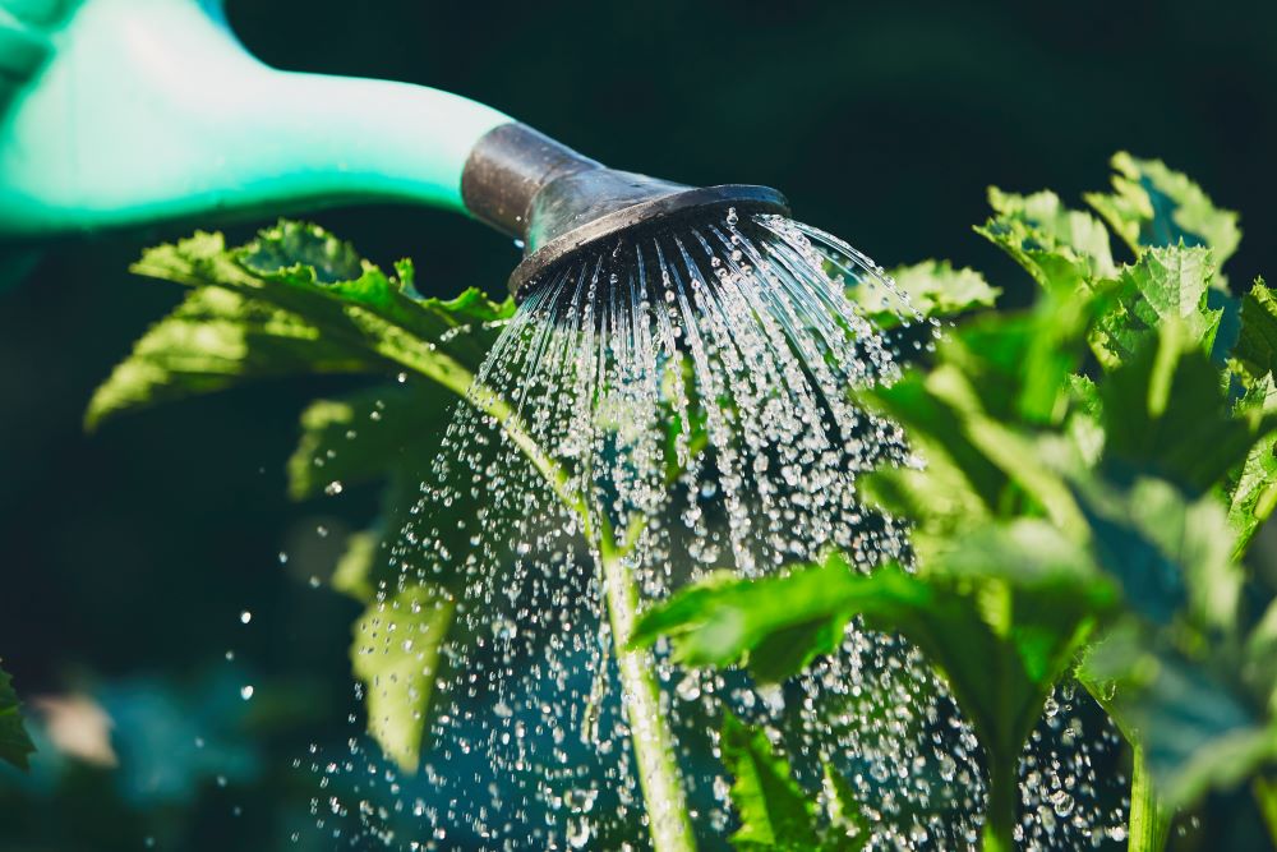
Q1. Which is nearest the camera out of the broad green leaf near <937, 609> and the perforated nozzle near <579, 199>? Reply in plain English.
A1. Going with the broad green leaf.

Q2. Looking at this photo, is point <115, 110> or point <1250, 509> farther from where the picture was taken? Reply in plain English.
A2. Point <115, 110> lies farther out.

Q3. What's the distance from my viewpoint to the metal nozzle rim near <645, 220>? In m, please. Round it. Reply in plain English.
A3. The metal nozzle rim near <645, 220> sits about 0.66 m away.

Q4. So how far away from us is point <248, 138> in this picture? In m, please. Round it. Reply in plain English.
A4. Somewhere near 0.83 m.

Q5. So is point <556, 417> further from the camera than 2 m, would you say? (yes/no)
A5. No

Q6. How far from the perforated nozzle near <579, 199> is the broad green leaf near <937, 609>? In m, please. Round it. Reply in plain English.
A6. They're about 0.20 m apart.

